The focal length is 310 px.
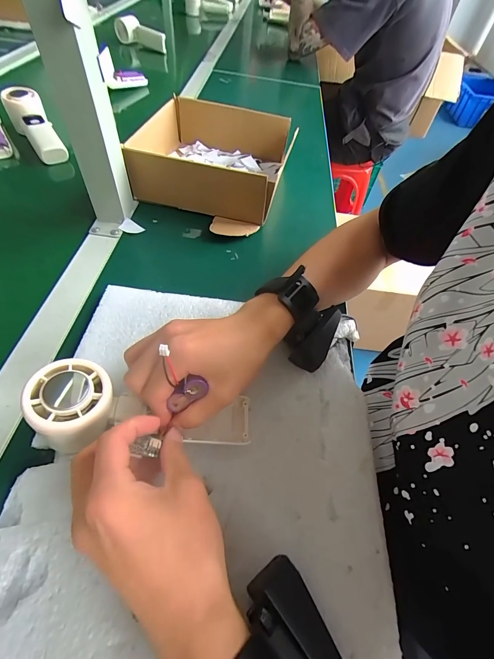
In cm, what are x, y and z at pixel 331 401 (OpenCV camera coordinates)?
(8.0, 6.9, 29.3)

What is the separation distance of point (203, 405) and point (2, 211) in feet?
1.530

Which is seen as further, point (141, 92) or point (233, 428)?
point (141, 92)

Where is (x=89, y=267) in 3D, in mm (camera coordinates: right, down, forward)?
(-193, -75, 384)

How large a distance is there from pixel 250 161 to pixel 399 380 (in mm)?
448

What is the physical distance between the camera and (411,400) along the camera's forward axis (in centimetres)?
24.0

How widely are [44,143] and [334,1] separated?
34.65 inches

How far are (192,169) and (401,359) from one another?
0.337m

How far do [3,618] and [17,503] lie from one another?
64 mm

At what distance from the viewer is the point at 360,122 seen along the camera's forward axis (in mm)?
1080

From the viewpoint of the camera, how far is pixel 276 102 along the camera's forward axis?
1.074m

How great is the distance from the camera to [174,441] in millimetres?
225

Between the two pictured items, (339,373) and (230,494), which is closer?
(230,494)

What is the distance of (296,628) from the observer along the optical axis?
0.174 m

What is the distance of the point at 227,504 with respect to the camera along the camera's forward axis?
0.239 metres

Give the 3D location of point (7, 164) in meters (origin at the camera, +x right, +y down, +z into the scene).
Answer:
(-0.398, -0.272, 0.527)

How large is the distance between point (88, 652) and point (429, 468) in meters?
0.247

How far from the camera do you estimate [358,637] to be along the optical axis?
0.196 meters

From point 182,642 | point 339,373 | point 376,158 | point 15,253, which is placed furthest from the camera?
point 376,158

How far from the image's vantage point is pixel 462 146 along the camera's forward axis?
0.858 feet

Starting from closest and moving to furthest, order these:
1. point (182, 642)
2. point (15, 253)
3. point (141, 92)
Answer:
point (182, 642), point (15, 253), point (141, 92)

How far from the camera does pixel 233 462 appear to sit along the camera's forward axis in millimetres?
255

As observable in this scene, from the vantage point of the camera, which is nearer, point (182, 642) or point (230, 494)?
point (182, 642)
